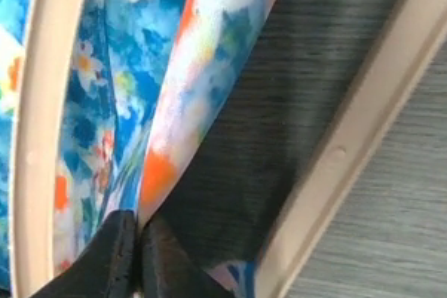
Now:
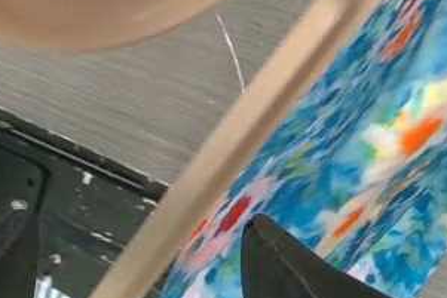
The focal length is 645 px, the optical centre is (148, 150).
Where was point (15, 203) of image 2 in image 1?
out of view
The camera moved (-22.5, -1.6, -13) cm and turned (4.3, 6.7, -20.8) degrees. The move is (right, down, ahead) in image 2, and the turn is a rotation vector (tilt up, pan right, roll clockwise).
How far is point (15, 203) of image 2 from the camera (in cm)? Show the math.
In image 1: out of view, so can't triangulate
Depth ≈ 51.6 cm
